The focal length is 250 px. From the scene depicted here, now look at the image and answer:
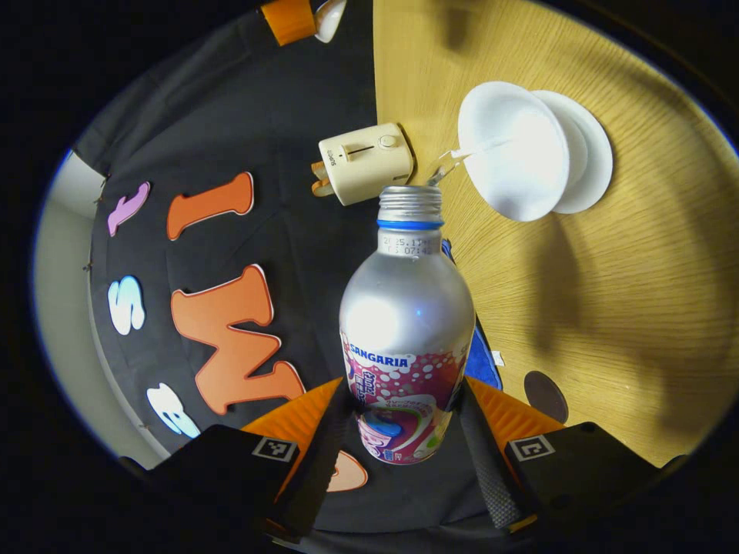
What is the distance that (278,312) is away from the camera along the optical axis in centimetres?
50.7

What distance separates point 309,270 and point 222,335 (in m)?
0.279

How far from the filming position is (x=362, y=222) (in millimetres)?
553

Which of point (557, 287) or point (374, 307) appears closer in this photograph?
point (374, 307)

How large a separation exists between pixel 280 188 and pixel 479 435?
0.602 m

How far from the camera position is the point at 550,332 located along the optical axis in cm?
17.0

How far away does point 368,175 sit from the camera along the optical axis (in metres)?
0.370

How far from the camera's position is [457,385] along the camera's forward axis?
103 mm

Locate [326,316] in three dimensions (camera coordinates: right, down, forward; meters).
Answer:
(-0.093, 0.094, 0.507)

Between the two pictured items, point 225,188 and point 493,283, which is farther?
point 225,188

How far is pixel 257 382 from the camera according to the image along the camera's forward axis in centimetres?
46.6

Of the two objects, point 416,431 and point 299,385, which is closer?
point 416,431

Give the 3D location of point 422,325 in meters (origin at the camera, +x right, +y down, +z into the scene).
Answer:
(0.018, 0.019, 0.081)

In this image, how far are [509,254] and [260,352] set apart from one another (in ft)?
1.677

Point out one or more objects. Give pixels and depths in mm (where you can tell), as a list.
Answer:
- white teacup [517, 150]
- silver water bottle [406, 307]
- dark round coaster [546, 396]: 183 mm

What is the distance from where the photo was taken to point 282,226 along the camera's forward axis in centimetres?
55.0

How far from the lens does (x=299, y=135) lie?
470 millimetres

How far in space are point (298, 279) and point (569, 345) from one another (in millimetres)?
499
